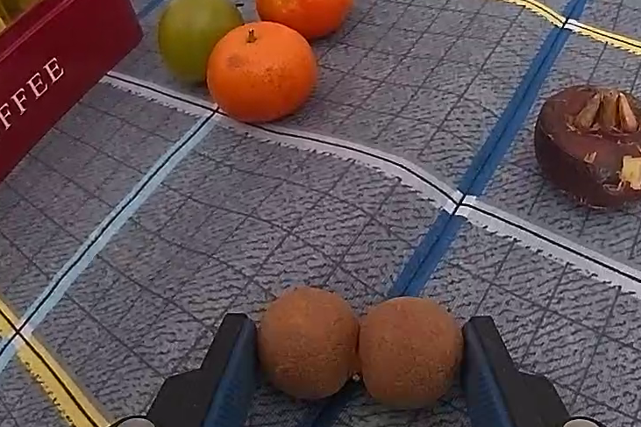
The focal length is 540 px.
Prompt: Let's figure out how wide the dark brown fruit @ (409, 338) is. [m] Roughly is fine.
Response: 0.02 meters.

Prompt: How far apart, point to point, are the green fruit @ (195, 18) and the dark brown fruit @ (409, 338)?
1) 0.15 meters
2) 0.30 meters
Response: 1)

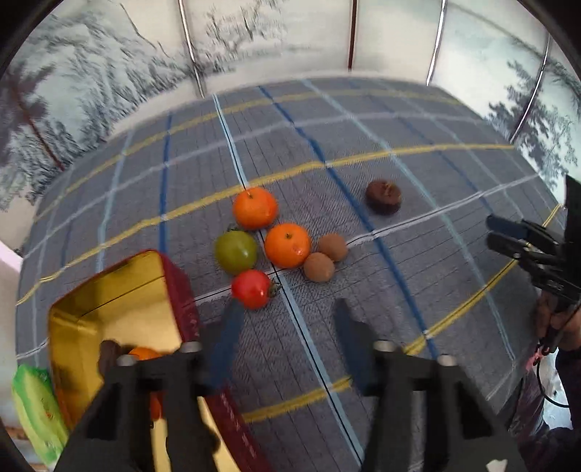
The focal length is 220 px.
Prompt: Let's figure out how wide the green fruit @ (235, 248) is.
1) 0.06 meters
2) 0.04 meters
Response: 2)

Prompt: How far apart, point to point, are the red tomato @ (253, 287) and the green fruit @ (235, 248)?
1) 0.02 meters
2) 0.01 meters
3) 0.07 meters
4) 0.03 meters
Response: 4)

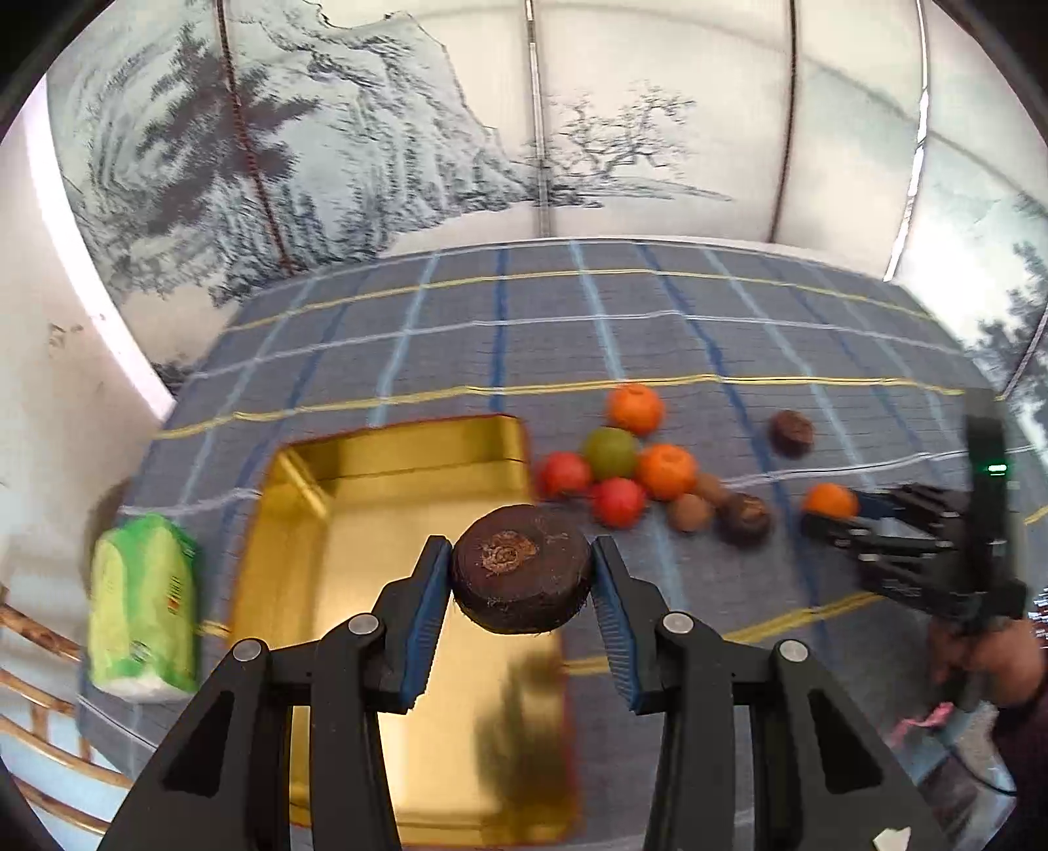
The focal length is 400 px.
Prompt: Let's figure out how wide the red fruit @ (620, 501) is.
1) 0.03 meters
2) 0.05 meters
Response: 1)

Prompt: How far apart, point to point, are the red fruit @ (620, 501) and the green fruit @ (609, 450)?
1) 0.02 meters
2) 0.06 meters
3) 0.03 meters
Response: 3)

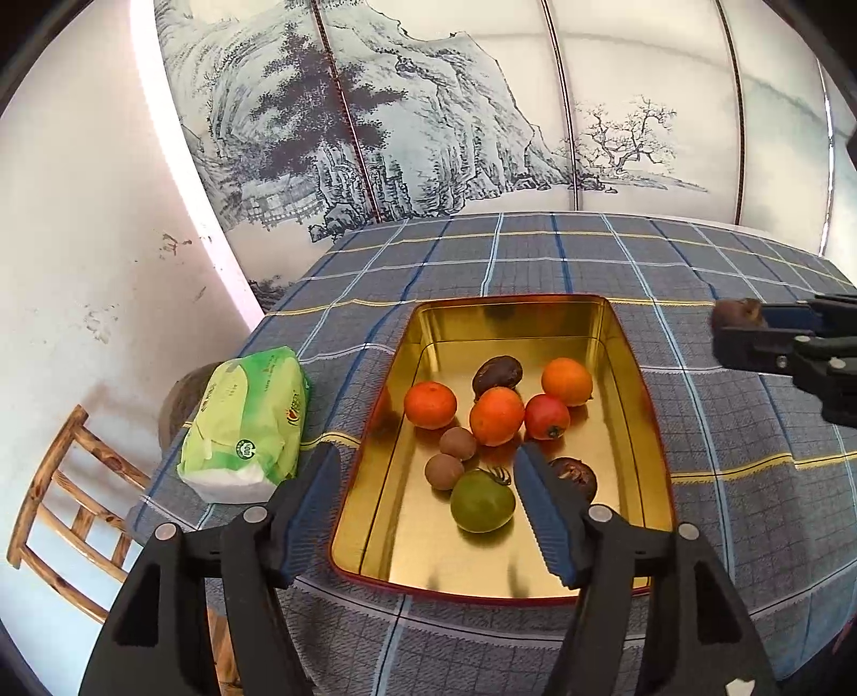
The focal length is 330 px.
Prompt: Let's figure out how wide the large orange @ (498, 411) is.
1) 0.31 meters
2) 0.15 meters
3) 0.07 meters
4) 0.03 meters
Response: 4)

Prompt: How far apart, point to point, are the green tissue pack @ (242, 440) and the gold tin tray @ (397, 537)?
1) 0.13 meters
2) 0.06 meters
3) 0.01 meters
4) 0.03 meters
Response: 1)

